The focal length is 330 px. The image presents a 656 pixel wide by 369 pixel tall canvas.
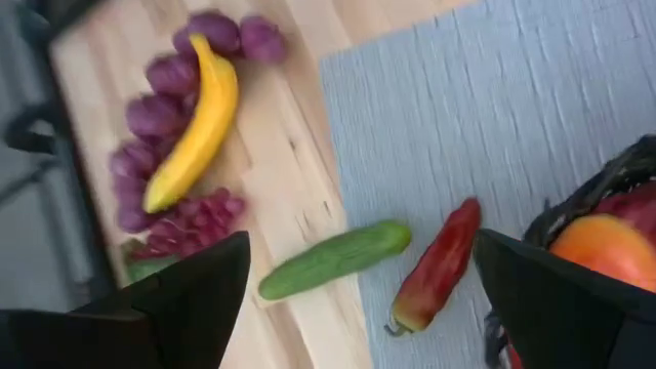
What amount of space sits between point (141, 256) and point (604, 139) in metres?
0.43

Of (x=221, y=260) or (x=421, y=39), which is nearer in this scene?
(x=221, y=260)

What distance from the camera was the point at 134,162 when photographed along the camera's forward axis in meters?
0.36

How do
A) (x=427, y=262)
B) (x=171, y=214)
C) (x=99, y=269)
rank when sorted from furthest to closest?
(x=99, y=269) → (x=171, y=214) → (x=427, y=262)

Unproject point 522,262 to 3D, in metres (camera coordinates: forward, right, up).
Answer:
(0.083, 0.048, -0.019)

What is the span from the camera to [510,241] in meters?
0.09

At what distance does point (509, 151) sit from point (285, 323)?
0.919 ft

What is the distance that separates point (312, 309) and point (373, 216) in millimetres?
117

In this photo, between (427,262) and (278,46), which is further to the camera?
(278,46)

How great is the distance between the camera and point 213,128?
14.39 inches

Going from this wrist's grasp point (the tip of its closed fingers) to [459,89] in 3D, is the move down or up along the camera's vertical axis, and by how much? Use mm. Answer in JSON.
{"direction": "up", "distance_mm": 110}

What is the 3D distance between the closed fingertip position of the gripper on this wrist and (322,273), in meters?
0.21

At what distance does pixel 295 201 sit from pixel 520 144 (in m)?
0.22

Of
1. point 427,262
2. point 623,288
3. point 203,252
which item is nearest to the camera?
point 623,288

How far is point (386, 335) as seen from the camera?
318mm

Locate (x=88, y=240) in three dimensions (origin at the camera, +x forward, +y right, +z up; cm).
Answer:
(43.7, -32.3, -7.0)

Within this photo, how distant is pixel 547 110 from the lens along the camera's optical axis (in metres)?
0.28

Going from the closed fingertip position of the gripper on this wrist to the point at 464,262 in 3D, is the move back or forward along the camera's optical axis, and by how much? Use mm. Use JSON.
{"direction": "forward", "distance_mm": 169}

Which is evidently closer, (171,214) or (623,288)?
(623,288)

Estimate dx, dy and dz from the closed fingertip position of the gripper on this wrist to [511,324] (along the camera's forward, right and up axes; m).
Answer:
(-0.022, 0.038, -0.017)

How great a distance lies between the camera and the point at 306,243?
0.35 meters

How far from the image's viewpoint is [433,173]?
311mm

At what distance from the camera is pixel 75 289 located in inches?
18.01

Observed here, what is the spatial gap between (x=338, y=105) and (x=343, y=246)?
0.15 meters

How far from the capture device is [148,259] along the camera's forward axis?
327 millimetres

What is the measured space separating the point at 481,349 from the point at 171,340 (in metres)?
0.30

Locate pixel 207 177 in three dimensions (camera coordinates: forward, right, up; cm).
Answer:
(39.7, -14.8, 1.2)
